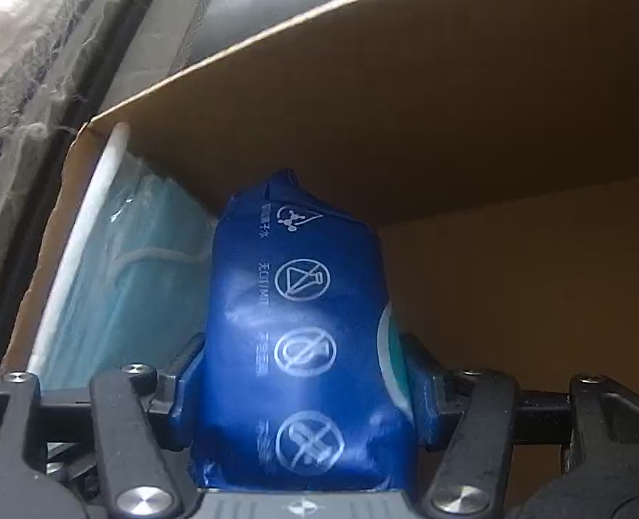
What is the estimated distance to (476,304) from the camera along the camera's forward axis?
0.645 feet

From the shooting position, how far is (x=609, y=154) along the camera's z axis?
169 mm

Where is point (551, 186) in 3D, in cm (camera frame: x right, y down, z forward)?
(8.7, -2.6, 19.0)

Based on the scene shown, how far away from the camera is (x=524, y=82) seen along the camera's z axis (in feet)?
0.48

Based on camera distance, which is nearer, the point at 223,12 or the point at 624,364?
the point at 624,364

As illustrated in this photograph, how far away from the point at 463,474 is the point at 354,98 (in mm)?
123

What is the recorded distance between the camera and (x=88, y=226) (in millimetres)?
172

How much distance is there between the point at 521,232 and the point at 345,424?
0.12 meters

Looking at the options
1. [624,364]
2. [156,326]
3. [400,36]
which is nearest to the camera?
[400,36]

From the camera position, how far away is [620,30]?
0.12 metres

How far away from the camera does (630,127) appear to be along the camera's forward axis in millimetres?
154

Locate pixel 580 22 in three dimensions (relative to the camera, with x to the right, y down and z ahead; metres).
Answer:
(0.070, -0.062, 0.123)

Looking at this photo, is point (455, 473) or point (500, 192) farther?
point (500, 192)

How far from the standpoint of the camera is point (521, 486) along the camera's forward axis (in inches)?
5.68

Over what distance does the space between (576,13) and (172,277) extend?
157 millimetres

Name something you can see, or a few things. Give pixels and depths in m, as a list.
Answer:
- dark blue soft pack (301, 345): 0.117 m
- mask pack (134, 265): 0.180 m

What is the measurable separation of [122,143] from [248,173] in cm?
4.8

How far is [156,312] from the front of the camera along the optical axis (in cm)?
18.4
